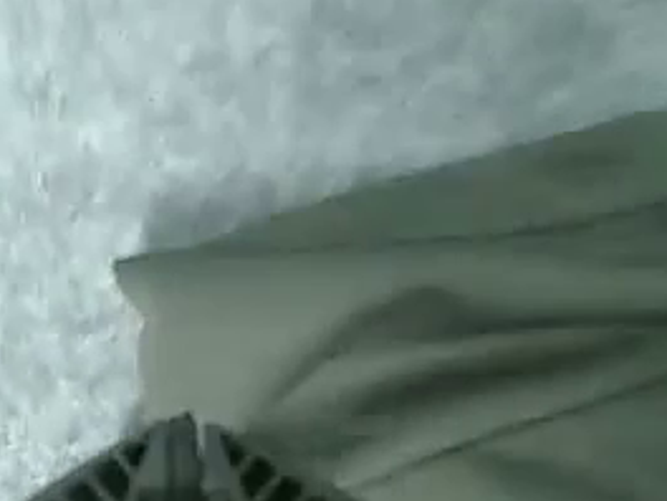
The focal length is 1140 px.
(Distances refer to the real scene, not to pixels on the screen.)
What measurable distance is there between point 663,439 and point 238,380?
0.254 ft

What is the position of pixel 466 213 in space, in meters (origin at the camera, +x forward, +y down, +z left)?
(0.210, -0.007, -0.024)

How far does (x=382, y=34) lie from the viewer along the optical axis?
0.693ft

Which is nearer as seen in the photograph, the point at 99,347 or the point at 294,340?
the point at 294,340

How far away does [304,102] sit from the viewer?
21.2 cm

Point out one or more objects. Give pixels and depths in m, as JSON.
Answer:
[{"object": "olive shirt", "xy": [602, 403], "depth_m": 0.210}]

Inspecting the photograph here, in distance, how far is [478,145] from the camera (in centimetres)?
21.0

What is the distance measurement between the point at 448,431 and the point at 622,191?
0.054 metres

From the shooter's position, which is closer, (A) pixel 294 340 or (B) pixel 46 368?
(A) pixel 294 340

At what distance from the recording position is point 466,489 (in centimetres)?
19.9

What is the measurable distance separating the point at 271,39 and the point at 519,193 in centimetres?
5.4

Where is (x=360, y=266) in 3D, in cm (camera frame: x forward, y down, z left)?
(20.4, 0.3, -0.5)

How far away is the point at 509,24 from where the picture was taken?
0.210 meters

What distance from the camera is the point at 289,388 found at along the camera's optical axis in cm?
19.7

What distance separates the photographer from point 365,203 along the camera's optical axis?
211 mm

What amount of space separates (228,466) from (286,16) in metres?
0.111

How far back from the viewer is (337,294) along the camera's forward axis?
0.199m
